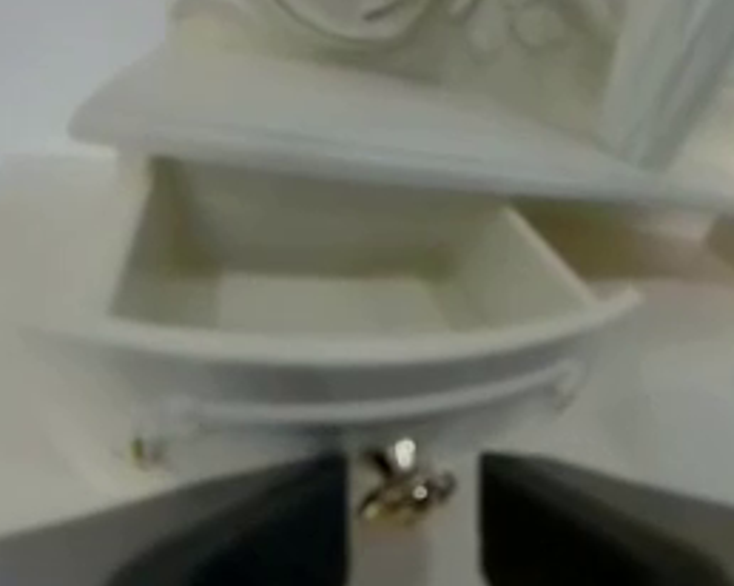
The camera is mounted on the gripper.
Compare the depth of the surface at column 157, row 66 and the surface at column 462, row 58; which is closer to the camera?
=> The surface at column 157, row 66
Judging from the image, how far is the surface at column 129, row 7 from the surface at column 630, row 83? In inches, please.
=> 11.8 in
For this image, is the surface at column 129, row 7 less than 20 in away from the camera? Reply YES or NO.
=> YES
The surface at column 729, row 177 or the surface at column 266, row 35, farther from camera?
=> The surface at column 729, row 177
Give me the depth of the surface at column 630, row 83. In inches, please.
=> 7.8 in
